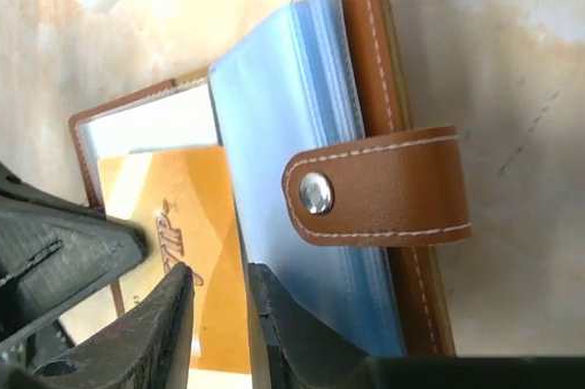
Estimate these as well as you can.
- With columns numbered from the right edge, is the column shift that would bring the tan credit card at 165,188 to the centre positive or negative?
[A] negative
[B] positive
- [A]
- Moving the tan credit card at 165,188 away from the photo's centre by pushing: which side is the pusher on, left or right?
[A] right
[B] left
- [A]
